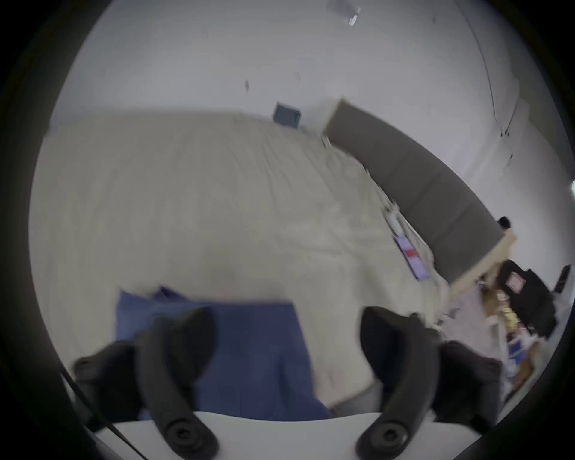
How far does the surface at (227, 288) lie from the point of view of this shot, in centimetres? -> It's about 22.5 centimetres away.
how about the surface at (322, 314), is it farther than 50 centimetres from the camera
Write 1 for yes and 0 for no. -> 0
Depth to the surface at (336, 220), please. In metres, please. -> 0.432 metres from the camera.
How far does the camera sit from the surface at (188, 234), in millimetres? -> Depth: 249 millimetres.
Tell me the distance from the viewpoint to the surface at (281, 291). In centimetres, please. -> That's 25.7 centimetres.
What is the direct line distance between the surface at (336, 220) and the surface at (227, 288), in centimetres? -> Close to 31.7 centimetres.
